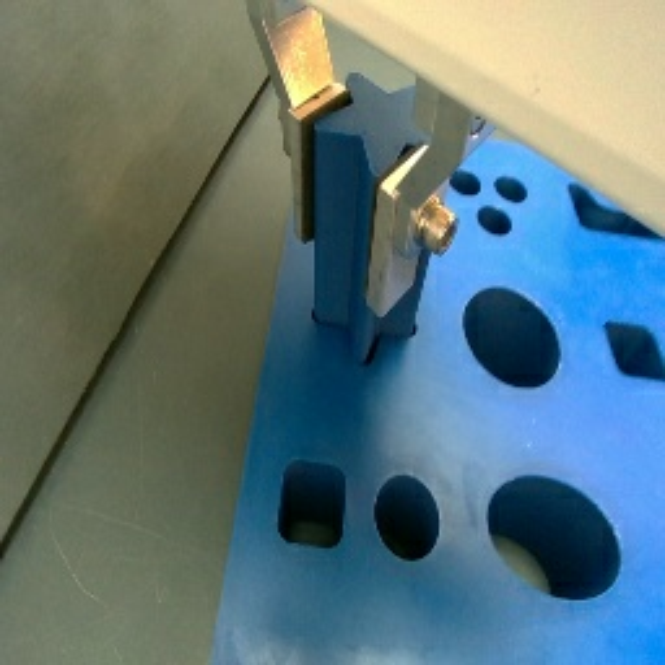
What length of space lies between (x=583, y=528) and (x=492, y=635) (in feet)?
0.19

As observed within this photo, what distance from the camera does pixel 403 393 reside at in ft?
0.54

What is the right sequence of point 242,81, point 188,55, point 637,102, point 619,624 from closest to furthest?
point 637,102 < point 619,624 < point 188,55 < point 242,81

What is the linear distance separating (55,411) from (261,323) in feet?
0.36

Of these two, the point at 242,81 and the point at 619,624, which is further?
the point at 242,81

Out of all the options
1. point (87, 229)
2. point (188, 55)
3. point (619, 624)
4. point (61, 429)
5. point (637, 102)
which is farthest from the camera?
point (188, 55)

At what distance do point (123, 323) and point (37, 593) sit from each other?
10.7 cm

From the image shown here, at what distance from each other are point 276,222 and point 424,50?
0.713 feet

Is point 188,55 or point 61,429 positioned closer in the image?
point 61,429

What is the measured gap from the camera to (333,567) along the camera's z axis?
0.13 metres

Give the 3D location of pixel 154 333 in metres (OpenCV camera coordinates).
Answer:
(-0.099, -0.001, 0.235)

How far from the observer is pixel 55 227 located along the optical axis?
21.1 centimetres

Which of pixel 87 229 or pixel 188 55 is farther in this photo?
pixel 188 55

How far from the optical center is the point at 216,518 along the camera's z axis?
18.8 centimetres

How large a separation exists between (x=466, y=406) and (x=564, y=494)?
0.141 feet

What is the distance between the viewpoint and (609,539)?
14.5cm

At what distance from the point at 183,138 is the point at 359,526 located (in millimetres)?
236

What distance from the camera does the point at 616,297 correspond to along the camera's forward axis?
0.20 metres

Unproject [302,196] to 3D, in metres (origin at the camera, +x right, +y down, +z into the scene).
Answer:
(-0.008, -0.036, 0.140)

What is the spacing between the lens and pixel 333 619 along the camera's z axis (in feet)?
0.40

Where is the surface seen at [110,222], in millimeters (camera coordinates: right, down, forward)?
(-124, -49, 234)

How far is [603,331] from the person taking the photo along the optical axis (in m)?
0.18

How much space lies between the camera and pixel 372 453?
152 mm
